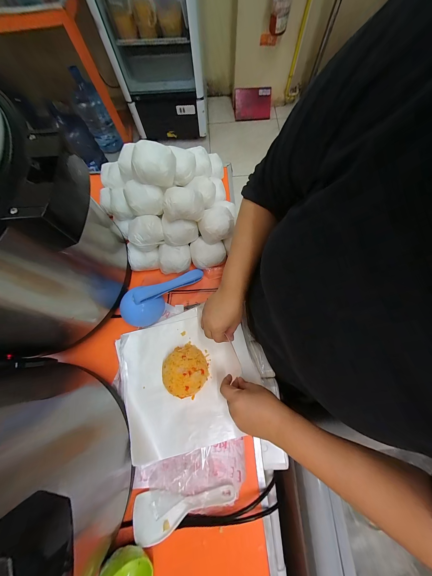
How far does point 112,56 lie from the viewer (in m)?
1.103

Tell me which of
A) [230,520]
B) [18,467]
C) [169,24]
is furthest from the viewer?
[169,24]

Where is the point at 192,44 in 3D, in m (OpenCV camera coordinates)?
(-0.135, -1.421, 1.178)

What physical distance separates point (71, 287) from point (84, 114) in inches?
60.66

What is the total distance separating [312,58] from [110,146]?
1604 mm

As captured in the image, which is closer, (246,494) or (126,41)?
(246,494)

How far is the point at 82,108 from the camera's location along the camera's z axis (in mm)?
1258

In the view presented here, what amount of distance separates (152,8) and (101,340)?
5.018 ft

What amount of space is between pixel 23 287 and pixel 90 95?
1.524m

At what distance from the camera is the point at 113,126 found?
143.1cm

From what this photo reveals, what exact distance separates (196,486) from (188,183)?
2.050 ft

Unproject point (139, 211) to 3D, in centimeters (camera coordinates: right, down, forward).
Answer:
(-16.8, -16.7, 44.3)

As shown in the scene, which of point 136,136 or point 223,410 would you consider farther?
point 136,136

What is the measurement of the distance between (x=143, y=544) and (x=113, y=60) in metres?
1.925

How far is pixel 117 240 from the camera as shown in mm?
474

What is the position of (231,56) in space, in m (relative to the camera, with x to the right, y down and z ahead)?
(0.139, -2.014, 1.758)

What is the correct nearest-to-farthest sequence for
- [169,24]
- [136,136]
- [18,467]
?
[18,467] < [169,24] < [136,136]

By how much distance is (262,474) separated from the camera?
38.6cm

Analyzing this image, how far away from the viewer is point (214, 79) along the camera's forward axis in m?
1.677

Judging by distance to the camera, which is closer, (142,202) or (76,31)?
(142,202)

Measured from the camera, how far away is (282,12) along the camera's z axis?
1144 mm

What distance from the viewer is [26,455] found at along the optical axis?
0.262 meters

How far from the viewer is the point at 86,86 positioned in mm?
1153
